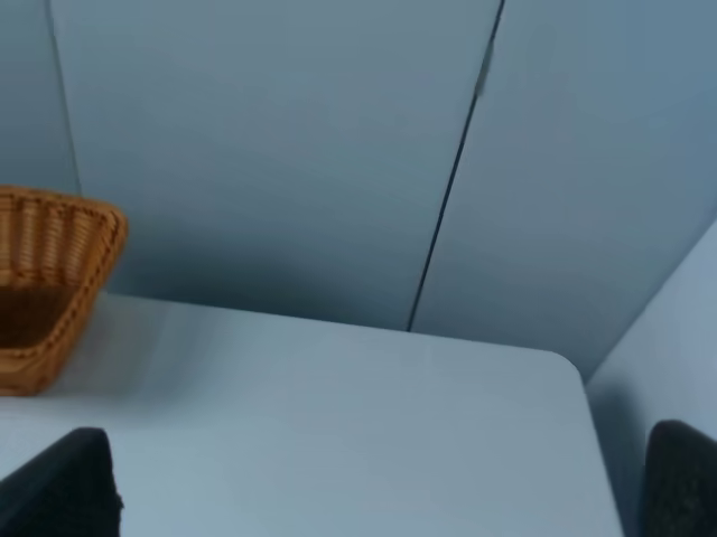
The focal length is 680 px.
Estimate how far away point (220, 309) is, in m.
0.637
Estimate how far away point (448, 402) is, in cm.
62.0
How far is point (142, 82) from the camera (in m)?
0.600
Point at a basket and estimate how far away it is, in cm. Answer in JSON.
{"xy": [61, 241], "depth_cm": 61.1}
